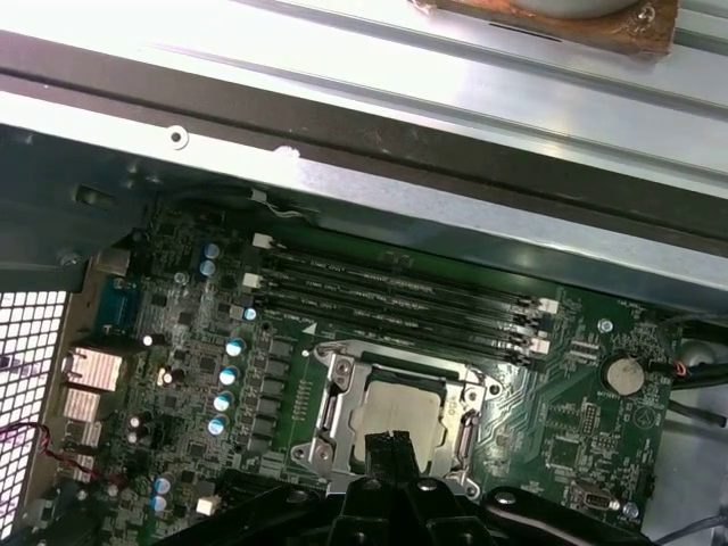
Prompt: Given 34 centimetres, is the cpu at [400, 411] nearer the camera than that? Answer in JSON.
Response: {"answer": true}

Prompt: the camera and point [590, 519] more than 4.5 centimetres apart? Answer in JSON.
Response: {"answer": true}

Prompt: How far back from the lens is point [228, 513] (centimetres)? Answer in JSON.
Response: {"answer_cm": 9.8}

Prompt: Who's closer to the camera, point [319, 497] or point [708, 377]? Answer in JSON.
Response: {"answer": "point [319, 497]"}

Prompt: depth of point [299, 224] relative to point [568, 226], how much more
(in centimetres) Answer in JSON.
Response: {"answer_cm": 14.5}

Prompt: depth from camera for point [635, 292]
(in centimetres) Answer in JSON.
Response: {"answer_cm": 21.8}

